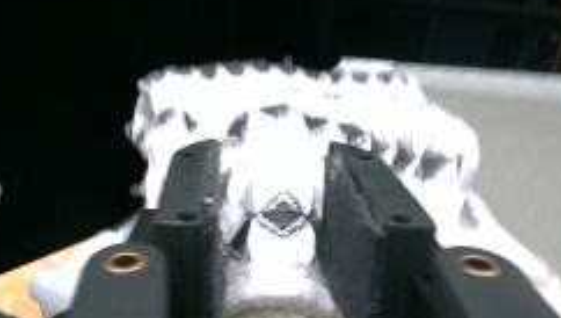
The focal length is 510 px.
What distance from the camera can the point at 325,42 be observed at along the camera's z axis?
1.509 meters

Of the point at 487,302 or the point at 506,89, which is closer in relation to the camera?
the point at 487,302

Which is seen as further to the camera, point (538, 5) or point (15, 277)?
point (538, 5)

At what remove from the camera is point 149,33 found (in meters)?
1.235

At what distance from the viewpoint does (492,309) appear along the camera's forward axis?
0.064 m

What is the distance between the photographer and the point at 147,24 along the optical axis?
4.017 ft

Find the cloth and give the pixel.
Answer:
(286, 121)

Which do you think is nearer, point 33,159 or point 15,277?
point 15,277

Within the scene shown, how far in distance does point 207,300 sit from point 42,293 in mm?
70

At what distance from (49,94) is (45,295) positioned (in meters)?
1.072

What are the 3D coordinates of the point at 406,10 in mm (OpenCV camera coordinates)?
(331, -394, 1383)

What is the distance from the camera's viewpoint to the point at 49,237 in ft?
3.839

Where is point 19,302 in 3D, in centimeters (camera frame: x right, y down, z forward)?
(-21.9, 12.1, 40.0)

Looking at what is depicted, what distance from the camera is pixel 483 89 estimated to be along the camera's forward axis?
301mm

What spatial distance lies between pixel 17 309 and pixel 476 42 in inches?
57.96

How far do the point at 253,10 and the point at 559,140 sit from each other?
127.2 centimetres

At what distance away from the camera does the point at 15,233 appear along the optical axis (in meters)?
1.096

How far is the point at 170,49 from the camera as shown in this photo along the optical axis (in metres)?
1.295
